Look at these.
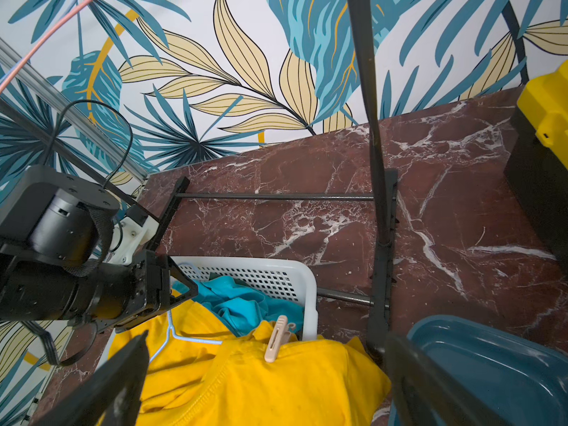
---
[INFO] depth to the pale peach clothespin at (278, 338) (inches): 11.4
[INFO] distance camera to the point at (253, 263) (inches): 14.8
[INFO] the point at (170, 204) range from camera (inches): 26.5
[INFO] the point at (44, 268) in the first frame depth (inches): 7.4
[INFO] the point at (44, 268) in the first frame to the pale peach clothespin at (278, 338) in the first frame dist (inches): 9.5
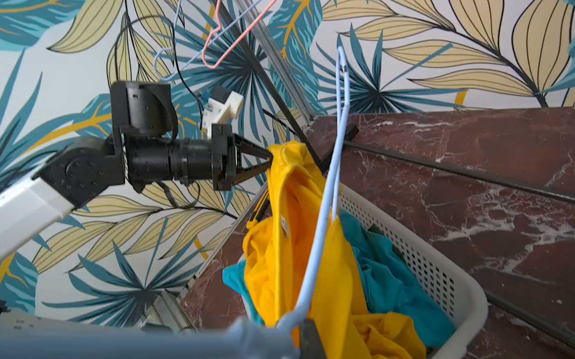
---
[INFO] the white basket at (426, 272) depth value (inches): 15.0
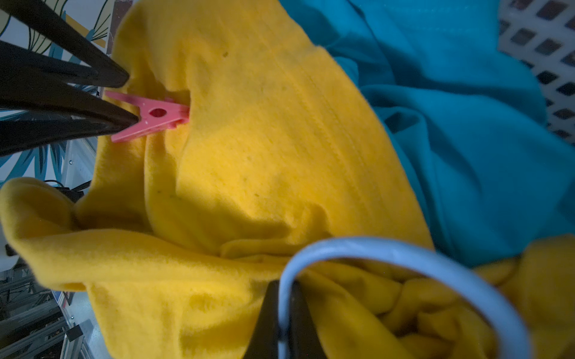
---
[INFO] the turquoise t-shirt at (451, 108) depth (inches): 3.2
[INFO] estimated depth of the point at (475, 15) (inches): 2.9
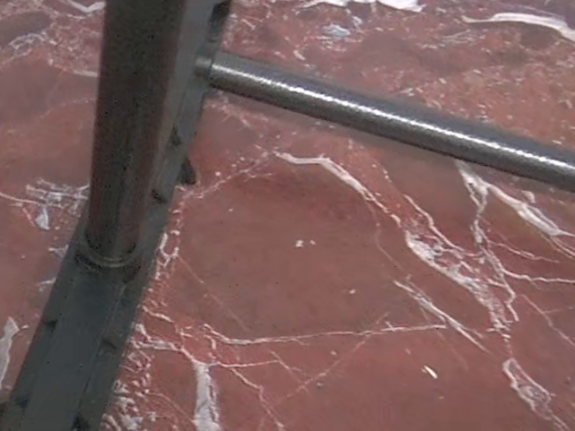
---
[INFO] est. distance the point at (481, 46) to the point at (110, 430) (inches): 9.8
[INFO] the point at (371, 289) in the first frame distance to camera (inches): 14.7
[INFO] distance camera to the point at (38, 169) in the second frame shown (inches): 12.3
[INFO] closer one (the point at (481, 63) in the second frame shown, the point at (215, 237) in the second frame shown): point at (481, 63) in the second frame shown
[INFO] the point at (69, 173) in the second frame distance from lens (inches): 12.6
